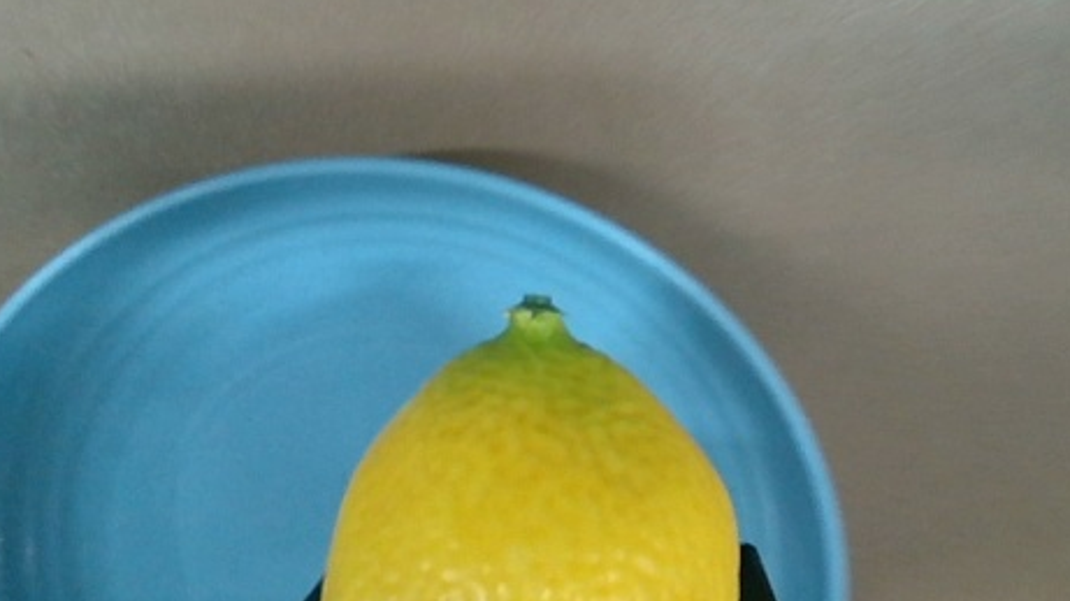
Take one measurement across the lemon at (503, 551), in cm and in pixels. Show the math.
Physical size ≈ 5.4 cm
Edges: (330, 551), (736, 551)
Size in pixels = 736 − 330 = 406 px
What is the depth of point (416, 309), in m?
0.197
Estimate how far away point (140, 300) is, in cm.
18.7
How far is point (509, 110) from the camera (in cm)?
19.9
